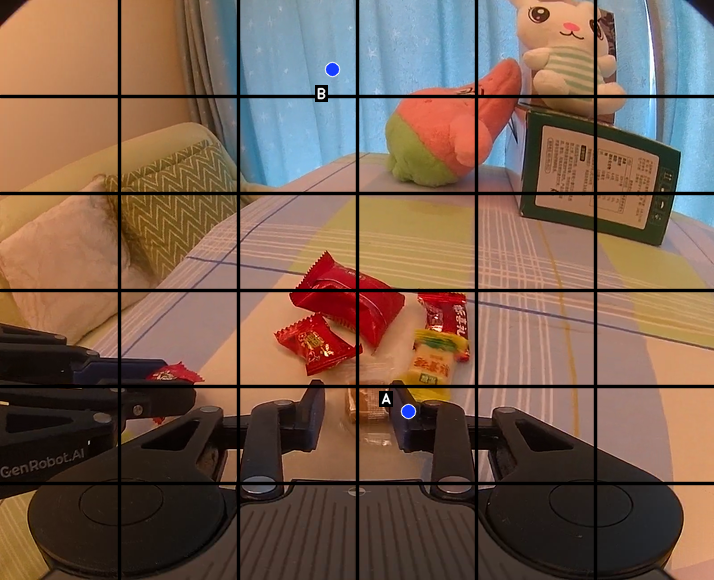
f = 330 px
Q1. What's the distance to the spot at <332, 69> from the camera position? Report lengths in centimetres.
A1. Along the camera's viewing axis, the spot at <332, 69> is 76.1 cm out.

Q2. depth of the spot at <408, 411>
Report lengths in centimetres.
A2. Measured from the camera, the spot at <408, 411> is 10.0 cm away.

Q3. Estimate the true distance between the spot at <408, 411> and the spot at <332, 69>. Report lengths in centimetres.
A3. The segment joining the spot at <408, 411> and the spot at <332, 69> has a length of 96.4 cm.

